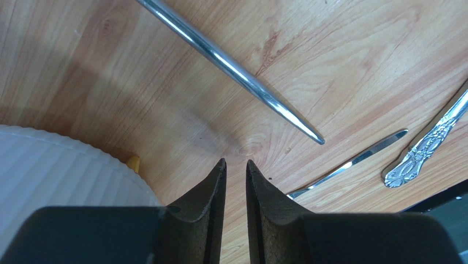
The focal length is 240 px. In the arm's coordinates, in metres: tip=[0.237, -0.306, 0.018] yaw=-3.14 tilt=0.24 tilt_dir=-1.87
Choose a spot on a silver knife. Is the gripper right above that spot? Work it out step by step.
Silver knife: at (390, 139)
Going straight down, the gripper lands at: (235, 154)
Gap right in the image ≈ 0.105 m
Gap up in the image ≈ 0.007 m
Image right, in the arm's axes = (cos(yaw), sin(yaw)) = (cos(-3.14), sin(-3.14)) = (-1.000, -0.002)
Image up, in the arm's axes = (-sin(yaw), cos(yaw)) = (0.002, -1.000)
Move = gap right * image right + gap up * image up = 0.105 * (-1.000, -0.002) + 0.007 * (0.002, -1.000) = (-0.105, -0.007) m
Target = tip + move = (0.237, -0.306) + (-0.105, -0.007) = (0.132, -0.313) m
Distance to move = sqrt((-0.105)^2 + (-0.007)^2) = 0.105 m
Lined up (within 0.02 m)? 0.105 >= 0.02, so no
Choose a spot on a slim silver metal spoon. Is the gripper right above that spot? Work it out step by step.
Slim silver metal spoon: at (223, 61)
Going straight down, the gripper lands at: (235, 154)
Gap right in the image ≈ -0.006 m
Gap up in the image ≈ 0.064 m
Image right, in the arm's axes = (cos(yaw), sin(yaw)) = (cos(-3.14), sin(-3.14)) = (-1.000, -0.002)
Image up, in the arm's axes = (-sin(yaw), cos(yaw)) = (0.002, -1.000)
Move = gap right * image right + gap up * image up = -0.006 * (-1.000, -0.002) + 0.064 * (0.002, -1.000) = (0.006, -0.064) m
Target = tip + move = (0.237, -0.306) + (0.006, -0.064) = (0.243, -0.370) m
Distance to move = sqrt(0.006^2 + (-0.064)^2) = 0.064 m
Lined up (within 0.02 m)? 0.064 >= 0.02, so no
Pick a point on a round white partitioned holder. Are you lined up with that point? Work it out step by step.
Round white partitioned holder: at (59, 172)
Going straight down, the gripper lands at: (235, 154)
Gap right in the image ≈ -0.078 m
Gap up in the image ≈ 0.030 m, after correcting for the viewing angle (in raw pixels, the point is below the landing spot)
Image right, in the arm's axes = (cos(yaw), sin(yaw)) = (cos(-3.14), sin(-3.14)) = (-1.000, -0.002)
Image up, in the arm's axes = (-sin(yaw), cos(yaw)) = (0.002, -1.000)
Move = gap right * image right + gap up * image up = -0.078 * (-1.000, -0.002) + 0.030 * (0.002, -1.000) = (0.078, -0.030) m
Target = tip + move = (0.237, -0.306) + (0.078, -0.030) = (0.315, -0.336) m
Distance to move = sqrt(0.078^2 + (-0.030)^2) = 0.084 m
Lined up (within 0.02 m)? 0.084 >= 0.02, so no
